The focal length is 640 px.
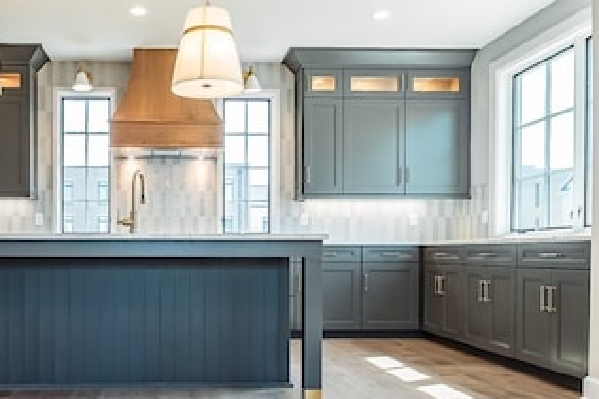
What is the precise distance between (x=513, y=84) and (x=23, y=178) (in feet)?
14.6

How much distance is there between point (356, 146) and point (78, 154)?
272cm

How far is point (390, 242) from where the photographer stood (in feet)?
20.8

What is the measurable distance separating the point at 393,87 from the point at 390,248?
5.15ft

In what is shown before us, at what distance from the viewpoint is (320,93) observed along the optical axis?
21.1 ft

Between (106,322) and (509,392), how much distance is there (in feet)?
7.56

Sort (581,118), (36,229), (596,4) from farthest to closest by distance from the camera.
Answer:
(36,229), (581,118), (596,4)

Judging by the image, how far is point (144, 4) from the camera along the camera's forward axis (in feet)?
16.3

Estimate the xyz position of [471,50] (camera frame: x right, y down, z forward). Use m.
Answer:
(1.55, -1.36, 6.59)

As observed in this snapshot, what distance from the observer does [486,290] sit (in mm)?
4999

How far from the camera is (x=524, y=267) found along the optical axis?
4496 millimetres

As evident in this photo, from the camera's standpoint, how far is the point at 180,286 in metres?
3.54

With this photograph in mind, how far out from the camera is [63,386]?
11.0 feet

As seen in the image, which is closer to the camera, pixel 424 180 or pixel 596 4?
pixel 596 4

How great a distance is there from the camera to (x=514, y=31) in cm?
595

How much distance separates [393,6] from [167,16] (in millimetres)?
1768

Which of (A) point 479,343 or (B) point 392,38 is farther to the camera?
(B) point 392,38

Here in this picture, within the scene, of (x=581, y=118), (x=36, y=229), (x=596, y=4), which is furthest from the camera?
(x=36, y=229)

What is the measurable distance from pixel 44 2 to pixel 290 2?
6.16 feet

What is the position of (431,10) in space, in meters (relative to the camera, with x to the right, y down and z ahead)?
(0.98, -1.45, 5.48)

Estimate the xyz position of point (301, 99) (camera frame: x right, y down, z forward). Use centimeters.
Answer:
(-2, -95, 643)

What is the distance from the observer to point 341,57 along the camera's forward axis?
647cm

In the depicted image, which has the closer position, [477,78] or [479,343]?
[479,343]
